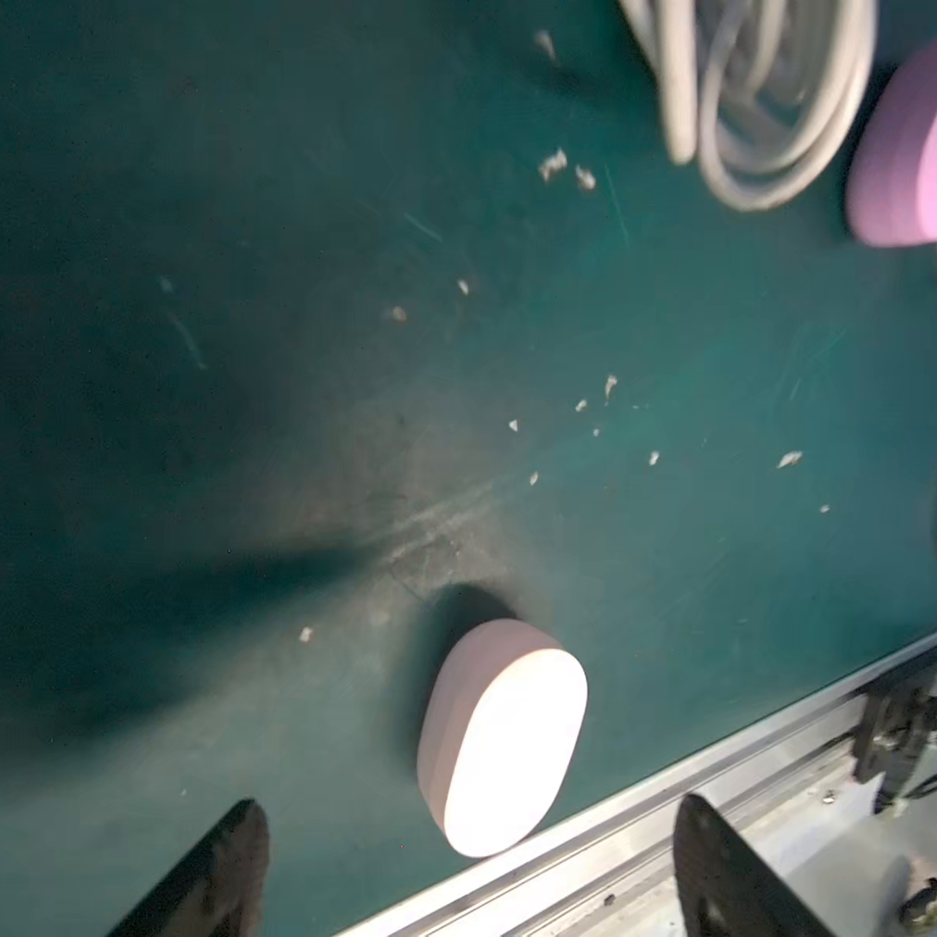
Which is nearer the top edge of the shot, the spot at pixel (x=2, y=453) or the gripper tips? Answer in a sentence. The spot at pixel (x=2, y=453) is nearer the top of the shot than the gripper tips.
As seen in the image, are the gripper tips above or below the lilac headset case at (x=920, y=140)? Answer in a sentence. In the image, the gripper tips are below the lilac headset case at (x=920, y=140).
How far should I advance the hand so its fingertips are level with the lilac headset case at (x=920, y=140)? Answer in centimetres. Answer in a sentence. For the fingertips to be even with the lilac headset case at (x=920, y=140), the arm must advance 12.8 cm.
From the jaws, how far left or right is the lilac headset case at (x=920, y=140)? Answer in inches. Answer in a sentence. Compared with the fingertips, the lilac headset case at (x=920, y=140) sits off to the side by 5.4 in to the right.
